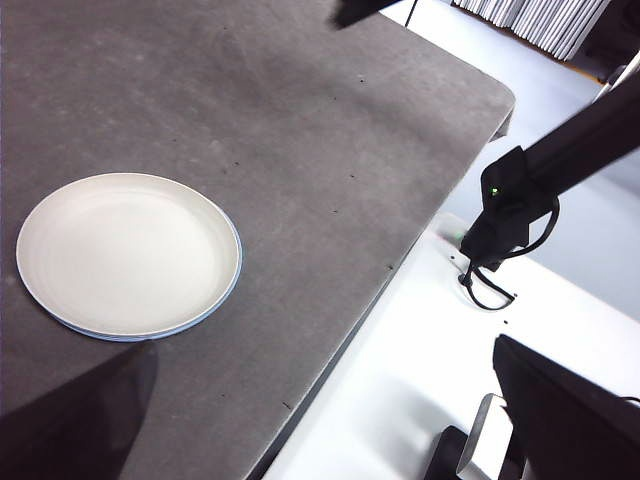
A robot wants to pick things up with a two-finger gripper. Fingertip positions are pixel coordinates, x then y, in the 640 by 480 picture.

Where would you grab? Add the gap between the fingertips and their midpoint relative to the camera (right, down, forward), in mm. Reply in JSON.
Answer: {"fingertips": [[157, 213], [175, 176]], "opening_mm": 63, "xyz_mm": [-193, -56, 546]}

